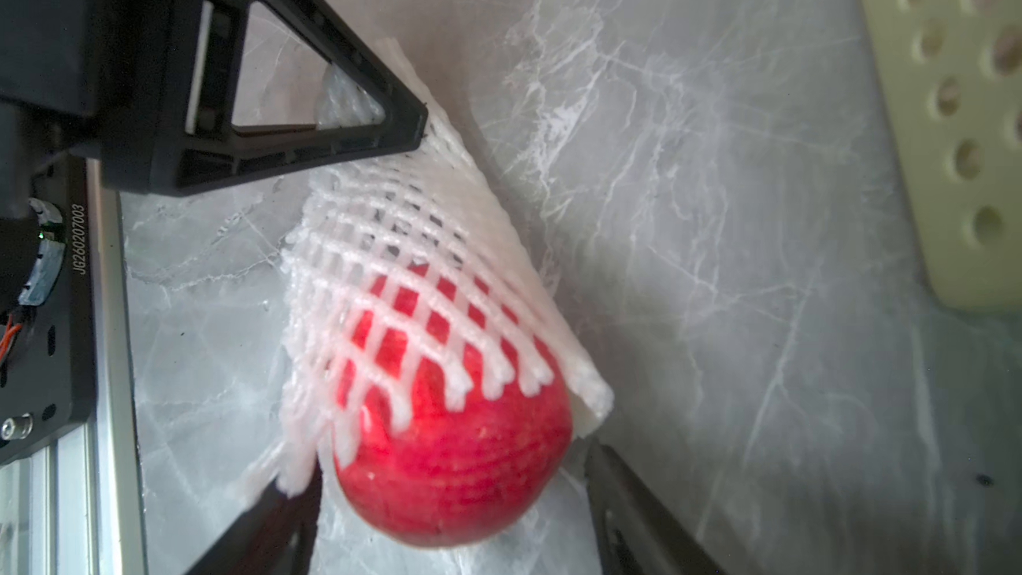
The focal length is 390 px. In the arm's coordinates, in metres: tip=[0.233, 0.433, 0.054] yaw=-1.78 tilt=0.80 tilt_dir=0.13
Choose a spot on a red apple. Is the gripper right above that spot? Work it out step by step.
Red apple: at (452, 479)
Going straight down, the gripper lands at: (457, 468)
Gap right in the image ≈ 0.005 m
Gap up in the image ≈ 0.002 m
Image right, in the arm's axes = (cos(yaw), sin(yaw)) = (cos(-1.78), sin(-1.78)) = (-0.208, -0.978)
Image up, in the arm's axes = (-sin(yaw), cos(yaw)) = (0.978, -0.208)
Move = gap right · image right + gap up · image up = 0.005 · (-0.208, -0.978) + 0.002 · (0.978, -0.208) = (0.001, -0.005) m
Target = tip + move = (0.233, 0.433) + (0.001, -0.005) = (0.234, 0.428) m
Length of the move = √(0.001² + (-0.005)²) = 0.005 m
Lined up (within 0.02 m)? 0.005 < 0.02, so yes
